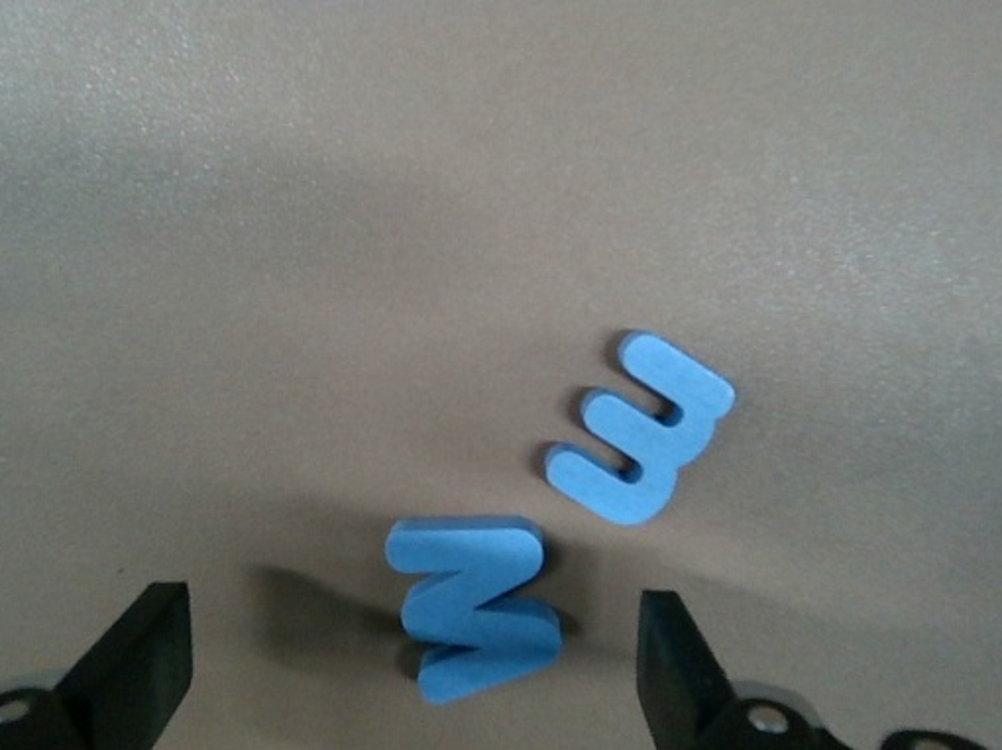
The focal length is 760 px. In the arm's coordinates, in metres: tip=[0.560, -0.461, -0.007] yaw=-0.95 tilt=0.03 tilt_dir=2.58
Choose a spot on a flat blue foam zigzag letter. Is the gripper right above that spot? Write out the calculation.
Flat blue foam zigzag letter: pixel (472, 609)
Spot straight below the gripper: (416, 626)
Offset right in the image ≈ 0.012 m
Offset up in the image ≈ 0.006 m
Image right, in the arm's axes = (cos(yaw), sin(yaw)) = (cos(-0.95), sin(-0.95)) = (0.582, -0.813)
Image up, in the arm's axes = (-sin(yaw), cos(yaw)) = (0.813, 0.582)
Move = offset right * image right + offset up * image up = 0.012 * (0.582, -0.813) + 0.006 * (0.813, 0.582) = (0.012, -0.006) m
Target = tip + move = (0.560, -0.461) + (0.012, -0.006) = (0.572, -0.467) m
Distance to move = sqrt(0.012^2 + (-0.006)^2) = 0.013 m
Lined up (within 0.02 m)? 0.013 < 0.02, so yes
